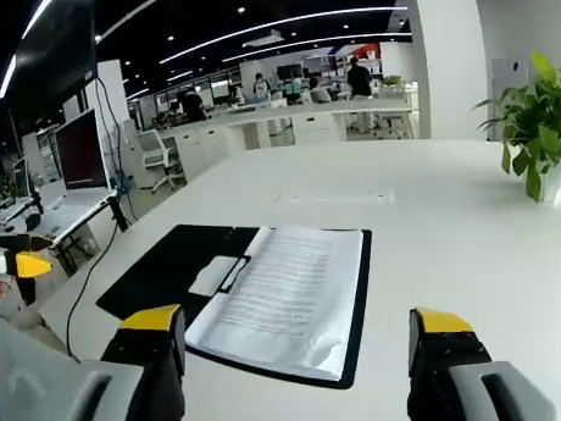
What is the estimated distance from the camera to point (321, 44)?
4.931 metres

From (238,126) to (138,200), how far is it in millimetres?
1700

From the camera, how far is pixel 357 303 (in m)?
0.330

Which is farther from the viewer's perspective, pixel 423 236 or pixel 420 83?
pixel 420 83

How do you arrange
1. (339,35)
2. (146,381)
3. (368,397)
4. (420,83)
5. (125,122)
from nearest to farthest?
(146,381) → (368,397) → (420,83) → (125,122) → (339,35)

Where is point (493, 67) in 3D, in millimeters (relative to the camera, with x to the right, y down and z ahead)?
(2704, -1802, 2048)

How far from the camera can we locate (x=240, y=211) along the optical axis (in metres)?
0.664

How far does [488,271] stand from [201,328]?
0.445 meters

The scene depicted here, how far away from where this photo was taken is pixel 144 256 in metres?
0.541

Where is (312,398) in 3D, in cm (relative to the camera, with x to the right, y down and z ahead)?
(3.2, 20.2, 22.1)

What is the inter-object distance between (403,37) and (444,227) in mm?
6277

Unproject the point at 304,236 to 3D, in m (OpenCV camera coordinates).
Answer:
(0.045, 0.049, 0.489)

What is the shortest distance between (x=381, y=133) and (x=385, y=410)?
14.580ft

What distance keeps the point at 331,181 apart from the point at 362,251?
0.355m

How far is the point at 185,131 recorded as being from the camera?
2.973 m

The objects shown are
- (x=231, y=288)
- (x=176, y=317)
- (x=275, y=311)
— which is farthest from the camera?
(x=231, y=288)

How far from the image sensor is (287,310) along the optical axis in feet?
1.097

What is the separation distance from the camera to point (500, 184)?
526 mm

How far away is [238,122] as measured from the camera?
2.737 m

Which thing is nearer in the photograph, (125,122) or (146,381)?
(146,381)

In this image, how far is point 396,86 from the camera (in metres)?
4.159

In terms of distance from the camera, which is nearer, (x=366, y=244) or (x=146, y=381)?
(x=146, y=381)

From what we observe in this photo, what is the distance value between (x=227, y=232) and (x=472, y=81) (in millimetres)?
2857
